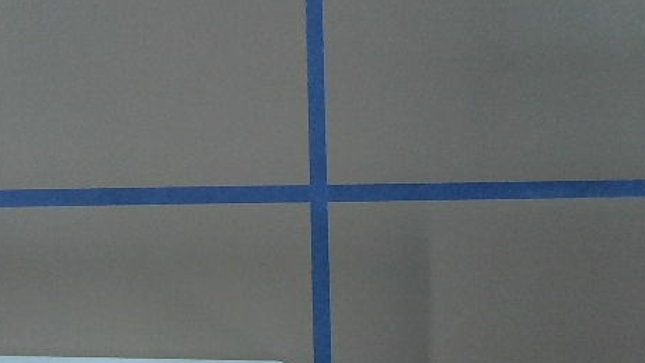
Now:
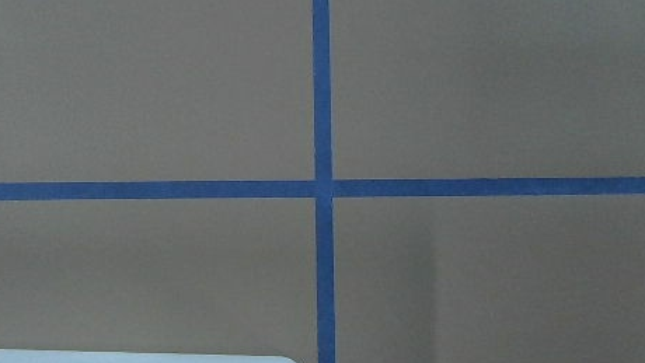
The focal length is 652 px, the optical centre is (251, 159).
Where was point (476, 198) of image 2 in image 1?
[470, 202]
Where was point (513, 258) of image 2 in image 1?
[508, 261]
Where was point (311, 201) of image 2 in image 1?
[307, 206]
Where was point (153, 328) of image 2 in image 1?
[150, 334]
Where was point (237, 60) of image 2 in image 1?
[232, 67]
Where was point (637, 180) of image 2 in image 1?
[630, 182]
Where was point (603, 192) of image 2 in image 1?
[597, 195]
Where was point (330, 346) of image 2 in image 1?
[326, 351]
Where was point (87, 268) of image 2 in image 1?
[84, 274]
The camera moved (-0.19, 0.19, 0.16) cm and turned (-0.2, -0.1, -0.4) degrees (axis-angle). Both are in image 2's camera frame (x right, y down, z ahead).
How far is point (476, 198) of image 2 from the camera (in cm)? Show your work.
In image 1: (470, 202)
Lens distortion: small
With the camera's turn undone = (470, 202) rotated by (0.2, 0.1, 0.4) degrees = (471, 201)
Disparity in x = 471 - 476 = -5 px, too small to triangulate
Depth by eye ~ 37.0 cm
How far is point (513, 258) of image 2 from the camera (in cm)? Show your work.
In image 1: (508, 261)
Lens distortion: small
With the camera's turn undone = (508, 261) rotated by (0.2, 0.1, 0.4) degrees = (508, 261)
Disparity in x = 508 - 513 = -5 px, too small to triangulate
Depth by eye ~ 36.7 cm
